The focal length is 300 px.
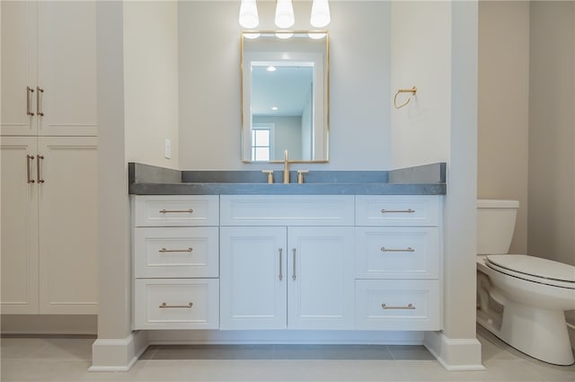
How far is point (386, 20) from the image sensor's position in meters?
2.01

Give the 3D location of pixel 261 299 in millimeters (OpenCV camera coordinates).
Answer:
(-123, 521, 1452)

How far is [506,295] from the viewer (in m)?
1.58

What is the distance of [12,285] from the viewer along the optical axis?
1677 mm

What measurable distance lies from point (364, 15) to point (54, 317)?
2.66 metres

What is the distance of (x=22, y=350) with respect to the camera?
5.20 ft

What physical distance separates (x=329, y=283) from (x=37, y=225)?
1617 millimetres

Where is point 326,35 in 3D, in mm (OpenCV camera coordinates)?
(258, -1025, 2000)

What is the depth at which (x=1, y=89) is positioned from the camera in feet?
5.49

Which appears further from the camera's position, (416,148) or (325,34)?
(325,34)

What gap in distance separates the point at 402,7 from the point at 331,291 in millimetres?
1737

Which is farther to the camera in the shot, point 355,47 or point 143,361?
point 355,47

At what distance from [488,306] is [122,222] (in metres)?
2.11

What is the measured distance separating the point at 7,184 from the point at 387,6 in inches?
99.3

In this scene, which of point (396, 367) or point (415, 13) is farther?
point (415, 13)

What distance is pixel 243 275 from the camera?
1.45 meters

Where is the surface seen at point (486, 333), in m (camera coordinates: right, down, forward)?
(1.15, 0.82, 1.75)

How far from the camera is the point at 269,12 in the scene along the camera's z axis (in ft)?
6.57

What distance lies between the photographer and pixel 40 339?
1.71 meters

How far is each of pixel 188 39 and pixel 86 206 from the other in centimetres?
121

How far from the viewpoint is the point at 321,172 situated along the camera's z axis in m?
2.03
